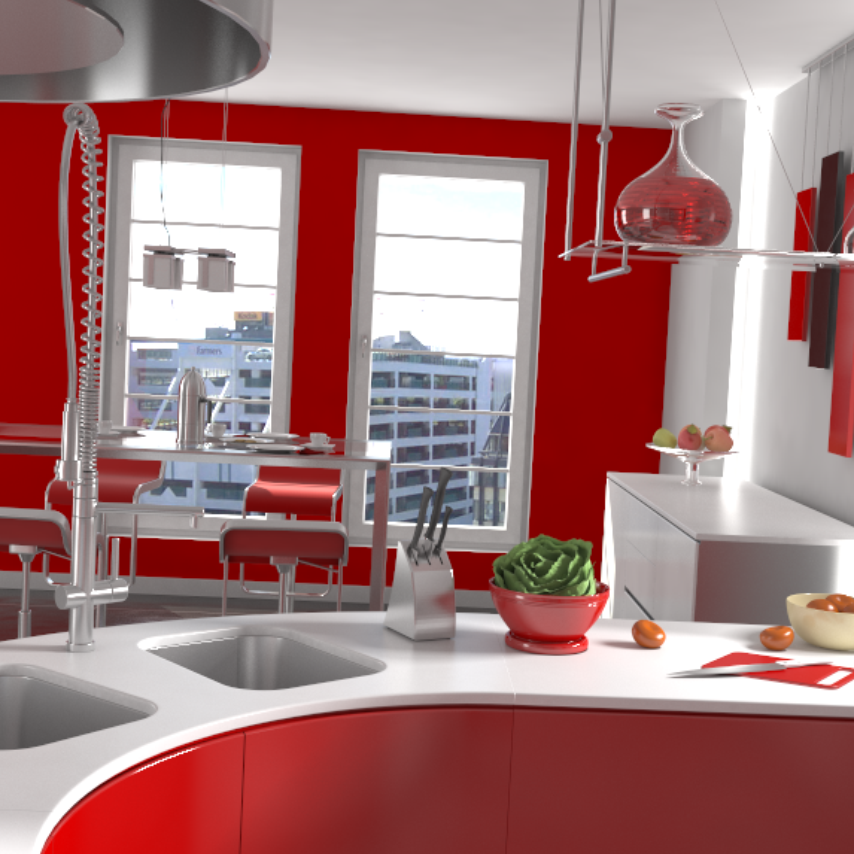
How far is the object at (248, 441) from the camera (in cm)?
504.8
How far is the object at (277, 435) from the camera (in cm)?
534.2
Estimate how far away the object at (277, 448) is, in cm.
482.7
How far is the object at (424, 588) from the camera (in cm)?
255.6
